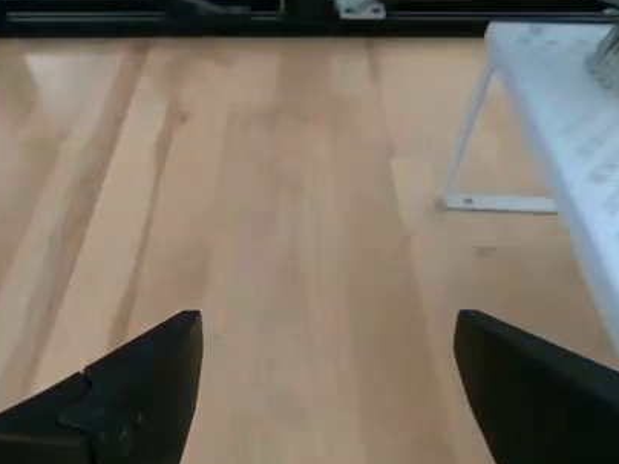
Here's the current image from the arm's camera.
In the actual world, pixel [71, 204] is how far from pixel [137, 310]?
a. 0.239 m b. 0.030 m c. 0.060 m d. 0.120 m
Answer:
d
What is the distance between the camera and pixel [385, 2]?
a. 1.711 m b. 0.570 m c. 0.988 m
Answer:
b
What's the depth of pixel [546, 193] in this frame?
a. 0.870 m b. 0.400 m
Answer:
b
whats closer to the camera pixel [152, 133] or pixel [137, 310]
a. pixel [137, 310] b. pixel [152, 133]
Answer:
a
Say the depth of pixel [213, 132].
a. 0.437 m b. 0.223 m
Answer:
a
